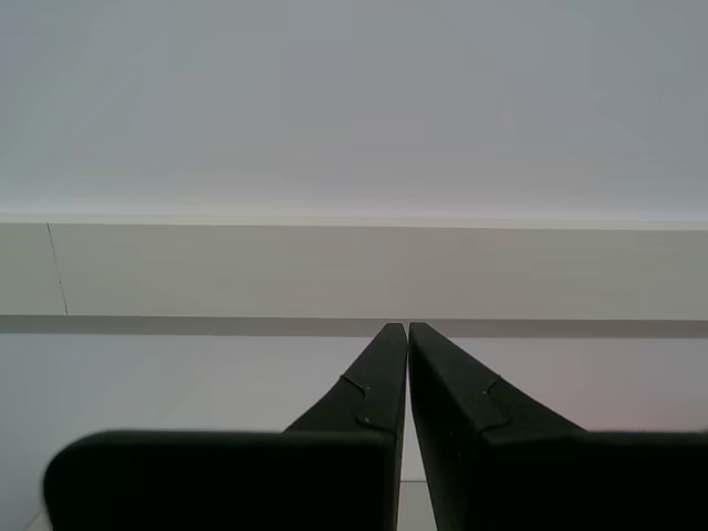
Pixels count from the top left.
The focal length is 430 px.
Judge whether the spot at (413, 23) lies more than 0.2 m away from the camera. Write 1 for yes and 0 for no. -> 1
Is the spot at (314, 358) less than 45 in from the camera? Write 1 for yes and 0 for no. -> 1
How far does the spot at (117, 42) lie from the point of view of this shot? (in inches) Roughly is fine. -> 18 in
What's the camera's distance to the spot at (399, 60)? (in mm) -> 479 mm
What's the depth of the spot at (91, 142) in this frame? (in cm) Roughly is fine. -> 50 cm
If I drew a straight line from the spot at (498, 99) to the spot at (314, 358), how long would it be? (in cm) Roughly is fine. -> 42 cm
